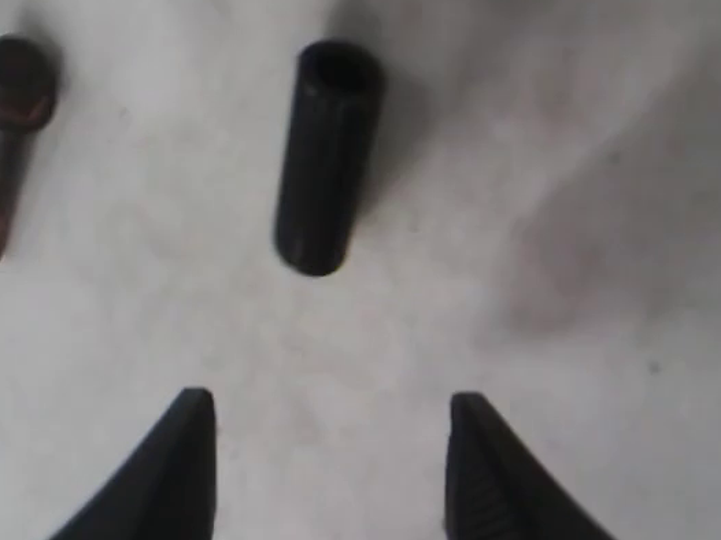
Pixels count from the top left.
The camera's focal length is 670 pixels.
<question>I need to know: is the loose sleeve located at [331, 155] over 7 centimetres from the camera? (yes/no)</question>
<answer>yes</answer>
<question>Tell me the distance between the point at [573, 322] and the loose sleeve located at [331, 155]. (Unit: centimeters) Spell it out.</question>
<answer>six centimetres</answer>
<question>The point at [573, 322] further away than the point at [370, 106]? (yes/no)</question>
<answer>yes</answer>
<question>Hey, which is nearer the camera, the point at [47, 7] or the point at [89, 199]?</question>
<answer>the point at [47, 7]</answer>
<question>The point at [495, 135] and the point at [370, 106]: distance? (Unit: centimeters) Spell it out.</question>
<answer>two centimetres</answer>
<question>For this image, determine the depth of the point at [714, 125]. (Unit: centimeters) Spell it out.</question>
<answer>ten centimetres</answer>
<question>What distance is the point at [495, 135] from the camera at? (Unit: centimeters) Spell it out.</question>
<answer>eleven centimetres</answer>
